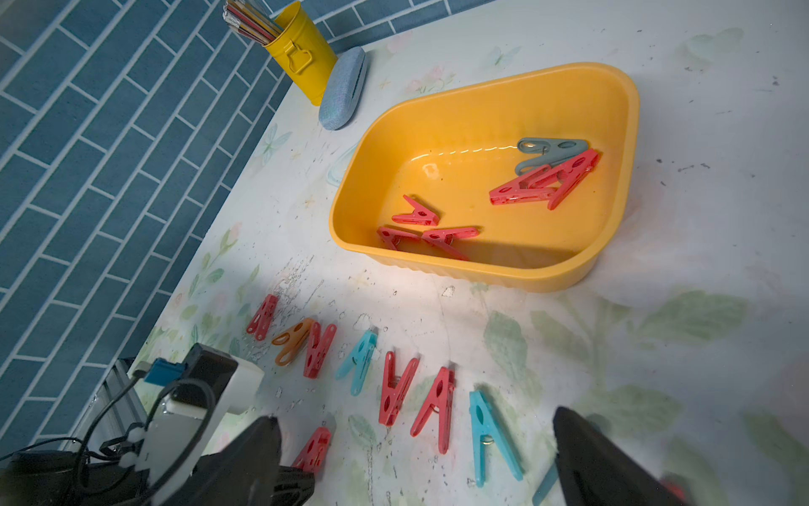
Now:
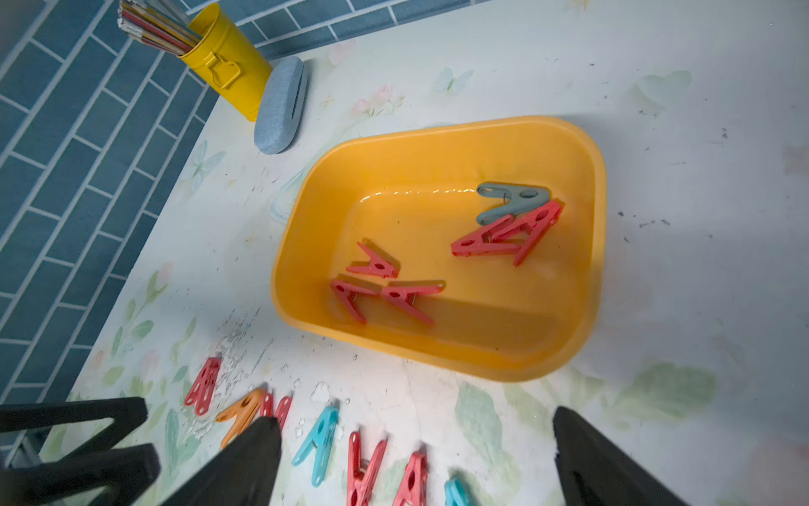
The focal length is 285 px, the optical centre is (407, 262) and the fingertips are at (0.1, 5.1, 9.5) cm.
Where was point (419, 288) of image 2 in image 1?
[458, 231]
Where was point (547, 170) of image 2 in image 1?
[586, 121]
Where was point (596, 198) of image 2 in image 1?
[627, 132]
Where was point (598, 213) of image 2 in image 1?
[628, 146]
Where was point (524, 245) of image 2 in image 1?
[559, 190]
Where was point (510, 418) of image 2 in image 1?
[535, 341]
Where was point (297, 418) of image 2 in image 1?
[340, 343]
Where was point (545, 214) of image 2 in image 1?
[581, 161]
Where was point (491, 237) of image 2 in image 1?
[527, 184]
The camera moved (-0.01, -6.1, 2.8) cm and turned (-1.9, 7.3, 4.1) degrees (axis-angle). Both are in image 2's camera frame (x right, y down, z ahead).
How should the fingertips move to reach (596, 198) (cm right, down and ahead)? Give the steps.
Match in image 1: (627, 132)
Lens distortion: small
Corrected for the turn = (627, 132) rotated by (1.9, -7.3, -4.1) degrees = (568, 118)
Parallax in y = 118 - 198 = -80 px
Pixels from centre = 118 - 262 = -144 px
Depth = (focal length × move down - pixels from centre × move ahead) / parallax = (285 × (-6.1) - (-144) × 2.8) / (-80) = (-1738.5 - (-403.2)) / (-80) = -1335.3 / (-80) = 16.7 cm
Right of the camera ≈ 11.0 cm
Down from the camera ≈ -3.5 cm
From the fingertips = (right, down, depth) - fingertips = (11.0, -3.5, 16.7) - (0.1, 5.1, 9.5) = (10.9, -8.6, 7.2) cm
Between the fingers? no
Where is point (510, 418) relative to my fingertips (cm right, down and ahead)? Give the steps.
Match in image 1: (535, 341)
Lens distortion: small
Corrected for the turn = (535, 341) rotated by (1.9, -7.3, -4.1) degrees = (497, 320)
Parallax in y = 320 - 418 = -98 px
Pixels from centre = 320 - 262 = 58 px
Depth = (focal length × move down - pixels from centre × move ahead) / parallax = (285 × (-6.1) - 58 × 2.8) / (-98) = (-1738.5 - 162.4) / (-98) = -1900.9 / (-98) = 19.4 cm
Right of the camera ≈ 7.0 cm
Down from the camera ≈ 9.9 cm
From the fingertips = (right, down, depth) - fingertips = (7.0, 9.9, 19.4) - (0.1, 5.1, 9.5) = (6.9, 4.8, 9.9) cm
Between the fingers? no
